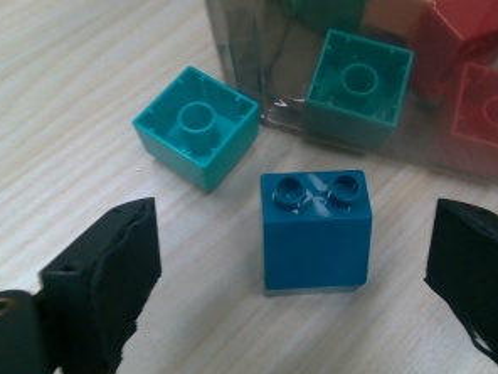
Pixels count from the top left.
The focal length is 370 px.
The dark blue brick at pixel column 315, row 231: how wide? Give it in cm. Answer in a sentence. To fit around the dark blue brick at pixel column 315, row 231, the fingers should spread 3.1 cm.
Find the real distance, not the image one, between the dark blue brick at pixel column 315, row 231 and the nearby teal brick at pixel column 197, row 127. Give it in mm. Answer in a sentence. Measured in 3D, the distance from the dark blue brick at pixel column 315, row 231 to the nearby teal brick at pixel column 197, row 127 is 62 mm.
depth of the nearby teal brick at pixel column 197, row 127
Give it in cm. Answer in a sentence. Looking through the camera, the nearby teal brick at pixel column 197, row 127 is about 13.6 cm away.
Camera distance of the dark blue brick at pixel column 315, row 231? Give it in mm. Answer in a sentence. Measured from the camera, the dark blue brick at pixel column 315, row 231 is 104 mm away.
